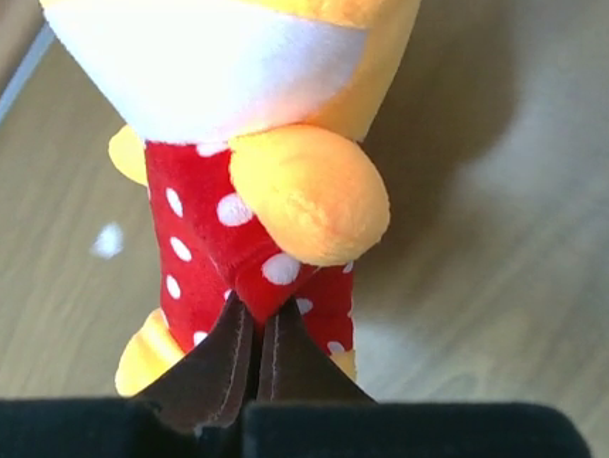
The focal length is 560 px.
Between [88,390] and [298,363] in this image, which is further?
[88,390]

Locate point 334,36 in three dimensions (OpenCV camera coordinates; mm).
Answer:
(6, -36, 103)

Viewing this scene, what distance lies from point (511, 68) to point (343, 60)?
11.6 cm

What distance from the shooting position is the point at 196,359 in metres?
0.095

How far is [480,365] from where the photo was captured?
8.26 inches

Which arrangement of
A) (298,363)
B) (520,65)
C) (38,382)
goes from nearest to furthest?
(298,363) < (520,65) < (38,382)

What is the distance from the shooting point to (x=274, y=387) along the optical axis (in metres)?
0.083

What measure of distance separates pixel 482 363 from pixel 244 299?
0.125 m

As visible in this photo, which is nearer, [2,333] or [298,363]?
[298,363]

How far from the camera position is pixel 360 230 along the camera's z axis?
0.350ft

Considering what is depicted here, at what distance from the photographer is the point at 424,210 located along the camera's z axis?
0.215m

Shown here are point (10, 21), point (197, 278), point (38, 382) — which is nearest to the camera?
point (197, 278)

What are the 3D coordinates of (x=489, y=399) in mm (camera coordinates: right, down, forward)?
(69, 64, 209)

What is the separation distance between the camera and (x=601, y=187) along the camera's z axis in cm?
19.1

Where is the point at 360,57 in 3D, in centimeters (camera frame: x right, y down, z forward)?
(1.1, -3.4, 11.0)

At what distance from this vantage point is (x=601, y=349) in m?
0.193

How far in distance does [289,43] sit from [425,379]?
0.157 metres

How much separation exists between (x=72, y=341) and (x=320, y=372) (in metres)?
0.245

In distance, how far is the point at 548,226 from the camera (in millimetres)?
198

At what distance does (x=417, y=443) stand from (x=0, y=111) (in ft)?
1.104

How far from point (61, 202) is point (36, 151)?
0.111ft

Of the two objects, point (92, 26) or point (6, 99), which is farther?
point (6, 99)

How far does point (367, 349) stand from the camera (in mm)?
228
